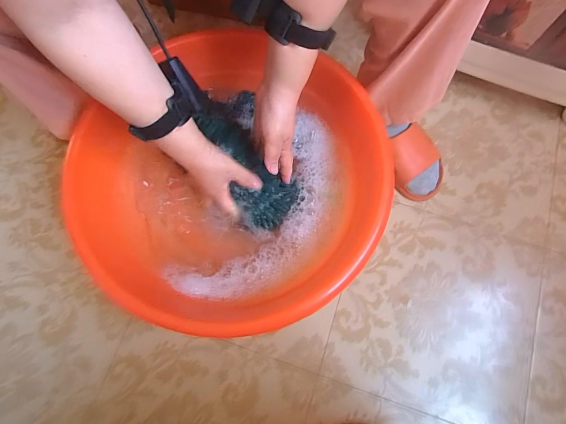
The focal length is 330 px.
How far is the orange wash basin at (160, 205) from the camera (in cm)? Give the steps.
Edges: (61, 183), (393, 183)
Actual size: about 49.8 cm
Size in the image = 393 - 61 = 332 px
Depth = focal length * actual size / size in the image = 330 * 49.8 / 332 = 49.5 cm
